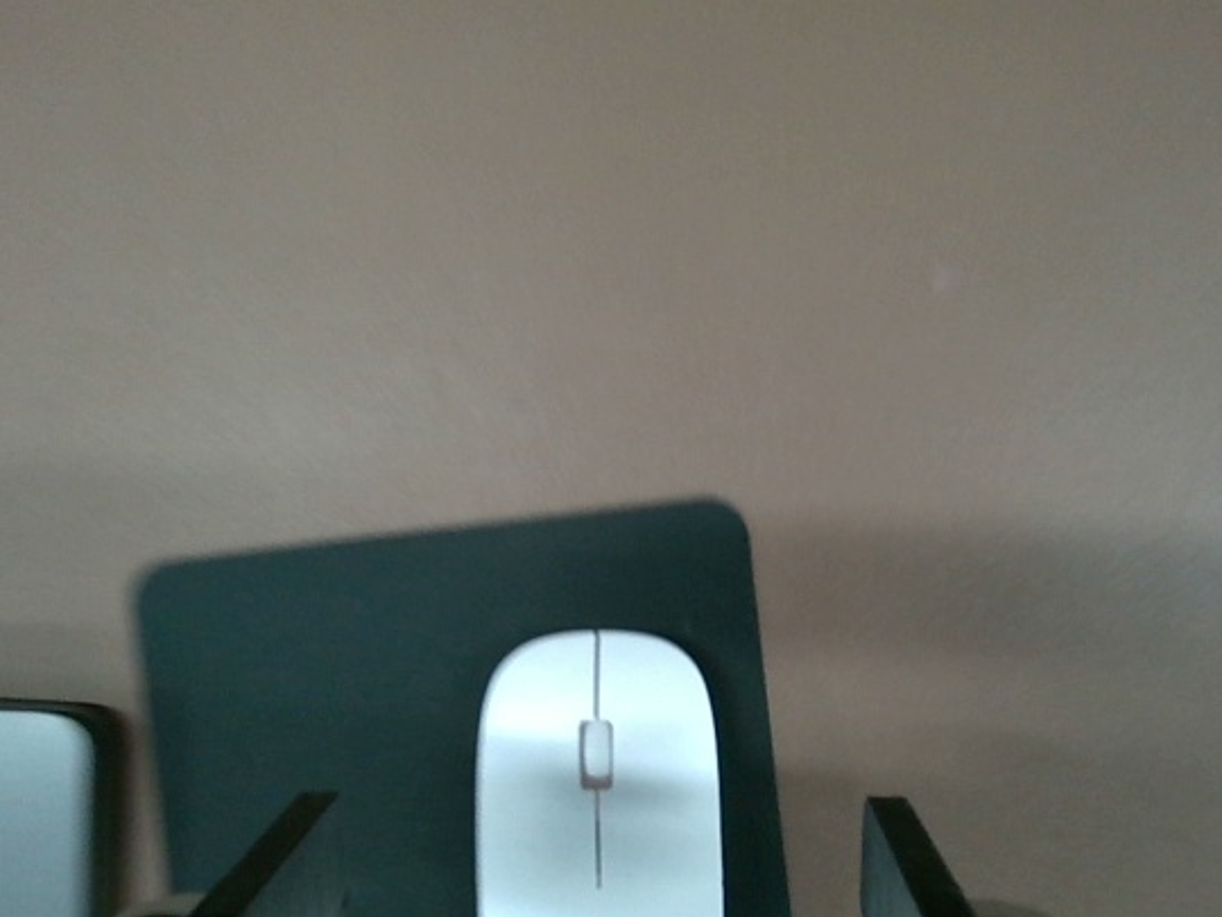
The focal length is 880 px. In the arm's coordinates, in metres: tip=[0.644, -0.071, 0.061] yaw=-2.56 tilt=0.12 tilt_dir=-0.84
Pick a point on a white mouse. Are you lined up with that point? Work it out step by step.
White mouse: pixel (600, 832)
Where the gripper would land: (616, 794)
Offset right in the picture ≈ -0.004 m
Offset up in the picture ≈ -0.008 m
Picture right, in the arm's axes = (cos(yaw), sin(yaw)) = (cos(-2.56), sin(-2.56)) = (-0.836, -0.549)
Picture up, in the arm's axes = (-sin(yaw), cos(yaw)) = (0.549, -0.836)
Move = offset right × picture right + offset up × picture up = -0.004 × (-0.836, -0.549) + (-0.008) × (0.549, -0.836) = (-0.001, 0.009) m
Target = tip + move = (0.644, -0.071) + (-0.001, 0.009) = (0.643, -0.062) m
Length of the move = √((-0.001)² + 0.009²) = 0.009 m
Lined up (within 0.02 m)? 0.009 < 0.02, so yes
